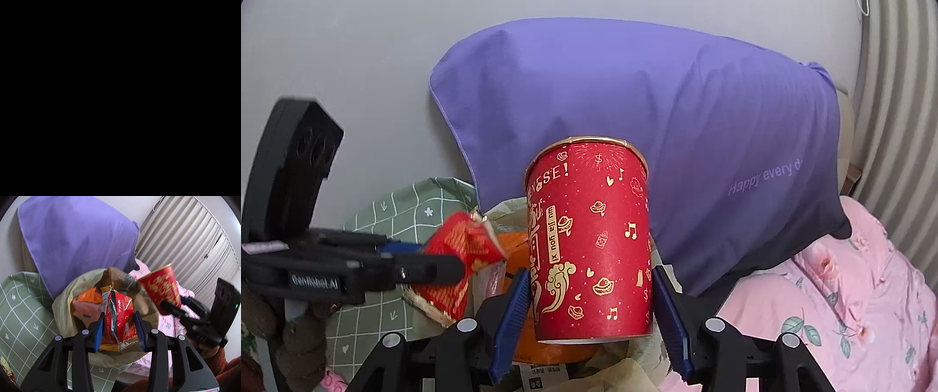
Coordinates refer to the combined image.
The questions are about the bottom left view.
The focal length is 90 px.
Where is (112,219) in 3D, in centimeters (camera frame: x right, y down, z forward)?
(-2.4, -28.0, 27.5)

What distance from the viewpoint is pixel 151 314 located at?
0.733 ft

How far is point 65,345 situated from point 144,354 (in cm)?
15.1

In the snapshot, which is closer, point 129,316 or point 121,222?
point 129,316

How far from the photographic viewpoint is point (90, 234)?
20.1 cm

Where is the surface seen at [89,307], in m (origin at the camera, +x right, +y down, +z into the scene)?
(-0.053, 0.027, 0.159)

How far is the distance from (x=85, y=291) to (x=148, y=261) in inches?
73.12

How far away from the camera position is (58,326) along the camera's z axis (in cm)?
12.5

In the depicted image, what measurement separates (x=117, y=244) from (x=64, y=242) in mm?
291

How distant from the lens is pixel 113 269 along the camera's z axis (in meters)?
0.223

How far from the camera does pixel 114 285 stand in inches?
9.20

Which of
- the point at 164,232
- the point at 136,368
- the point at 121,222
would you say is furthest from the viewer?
the point at 164,232

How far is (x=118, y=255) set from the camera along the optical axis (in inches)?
20.73

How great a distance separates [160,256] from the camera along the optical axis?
162.9cm

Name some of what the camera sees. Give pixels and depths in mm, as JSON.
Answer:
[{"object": "open trash bag", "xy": [63, 304], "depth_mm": 137}]

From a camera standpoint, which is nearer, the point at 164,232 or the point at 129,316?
the point at 129,316

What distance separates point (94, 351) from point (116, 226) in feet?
1.303

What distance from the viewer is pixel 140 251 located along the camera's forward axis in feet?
5.633
